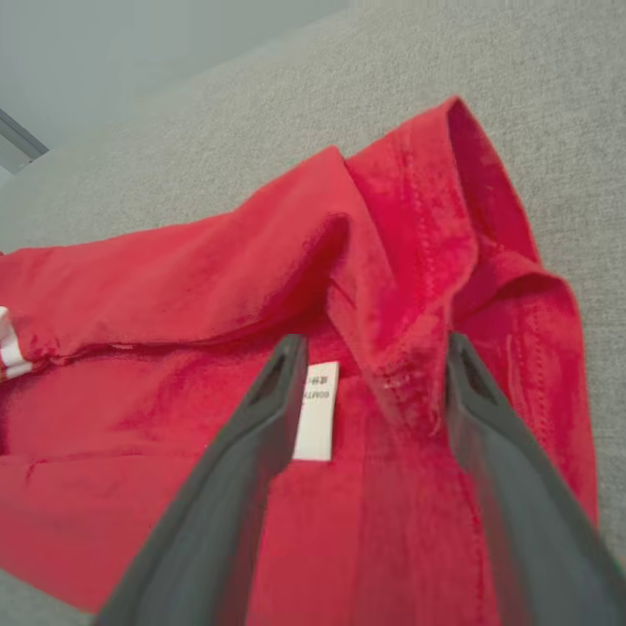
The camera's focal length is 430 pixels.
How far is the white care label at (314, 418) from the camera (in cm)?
13.4
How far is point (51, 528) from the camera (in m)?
0.171
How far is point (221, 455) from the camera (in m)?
0.074
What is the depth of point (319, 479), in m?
0.129
